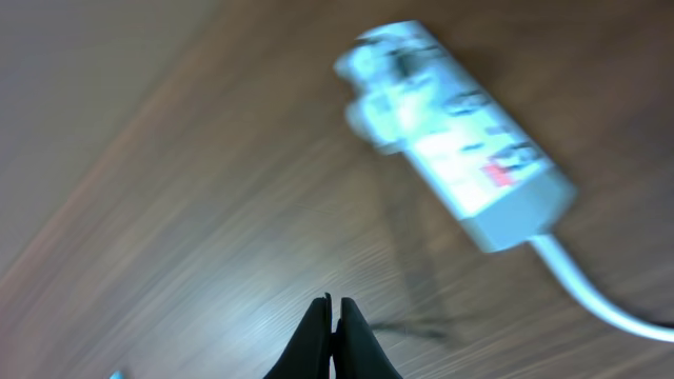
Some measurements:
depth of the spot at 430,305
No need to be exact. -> 27 cm
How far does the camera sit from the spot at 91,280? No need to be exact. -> 47 cm
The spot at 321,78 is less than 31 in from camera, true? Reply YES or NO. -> YES
